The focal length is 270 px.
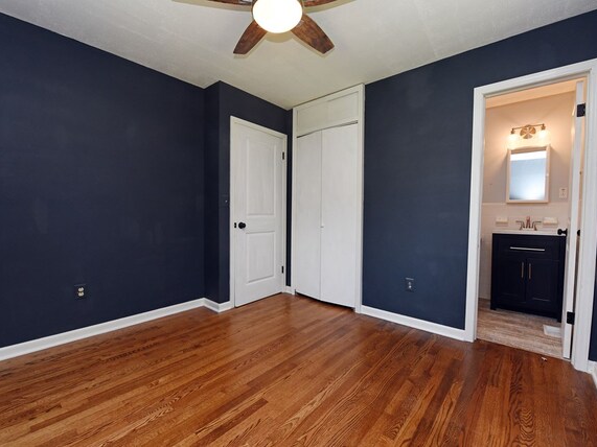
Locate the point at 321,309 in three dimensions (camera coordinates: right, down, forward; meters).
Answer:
(0.27, 1.01, 3.21)

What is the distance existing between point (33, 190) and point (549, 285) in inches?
194

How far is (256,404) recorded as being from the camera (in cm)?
161

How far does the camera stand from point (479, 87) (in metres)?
2.34

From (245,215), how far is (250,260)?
572 mm

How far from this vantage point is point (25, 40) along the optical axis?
213 cm

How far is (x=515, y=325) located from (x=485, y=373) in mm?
1176

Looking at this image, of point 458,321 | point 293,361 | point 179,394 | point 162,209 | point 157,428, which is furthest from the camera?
point 162,209

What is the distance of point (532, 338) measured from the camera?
7.95 feet

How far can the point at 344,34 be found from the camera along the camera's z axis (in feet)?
7.24

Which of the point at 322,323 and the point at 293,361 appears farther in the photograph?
the point at 322,323

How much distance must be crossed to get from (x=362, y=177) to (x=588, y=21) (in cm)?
198

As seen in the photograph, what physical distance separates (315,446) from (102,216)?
8.29 feet

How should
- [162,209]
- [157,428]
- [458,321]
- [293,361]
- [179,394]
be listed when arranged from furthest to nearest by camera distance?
[162,209] → [458,321] → [293,361] → [179,394] → [157,428]

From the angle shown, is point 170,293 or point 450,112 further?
point 170,293

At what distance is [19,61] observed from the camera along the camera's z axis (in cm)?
211

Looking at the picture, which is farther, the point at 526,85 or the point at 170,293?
the point at 170,293

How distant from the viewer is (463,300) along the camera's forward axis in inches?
96.1

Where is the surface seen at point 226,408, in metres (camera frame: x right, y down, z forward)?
(-0.42, 1.07, 1.58)

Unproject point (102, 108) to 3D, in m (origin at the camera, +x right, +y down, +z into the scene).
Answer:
(-1.80, -1.06, 2.53)

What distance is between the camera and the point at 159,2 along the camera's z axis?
1.92 m

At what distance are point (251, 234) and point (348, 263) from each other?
4.11 ft

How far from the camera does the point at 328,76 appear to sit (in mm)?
2891
